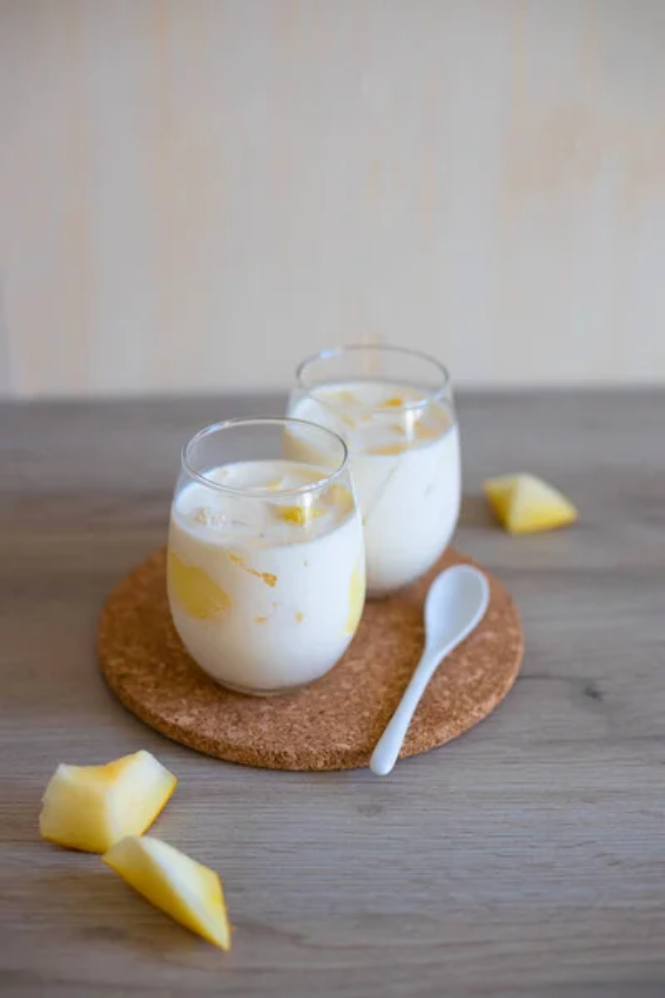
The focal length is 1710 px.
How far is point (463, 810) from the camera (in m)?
0.707
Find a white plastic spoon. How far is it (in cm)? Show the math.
Location: (441, 641)
Edge pixels: (376, 774), (472, 568)
Apparent span = √((472 - 376)² + (774 - 568)²) = 227 px
Real span ≈ 11.0 cm
Depth = focal length × real span / apparent span = 1710 × 11.0 / 227 = 82.9 cm
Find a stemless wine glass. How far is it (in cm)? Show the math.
Location: (265, 553)
Edge pixels: (261, 419), (268, 692)
Apparent span = √((268 - 261)² + (692 - 419)²) = 273 px
Real span ≈ 11.8 cm
Depth = focal length × real span / apparent span = 1710 × 11.8 / 273 = 73.9 cm
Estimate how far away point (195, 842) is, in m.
0.686
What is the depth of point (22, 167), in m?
1.105
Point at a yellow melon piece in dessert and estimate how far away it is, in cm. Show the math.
Location: (103, 800)
Edge pixels: (40, 825), (175, 777)
Apparent span = √((175 - 40)² + (825 - 777)²) = 143 px
Real span ≈ 5.7 cm
Depth = focal length × real span / apparent span = 1710 × 5.7 / 143 = 68.2 cm
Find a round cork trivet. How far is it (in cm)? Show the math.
Location: (318, 706)
Edge pixels: (105, 676), (514, 679)
Apparent span = √((514 - 105)² + (679 - 676)²) = 409 px
Real span ≈ 18.5 cm
Depth = focal length × real span / apparent span = 1710 × 18.5 / 409 = 77.3 cm
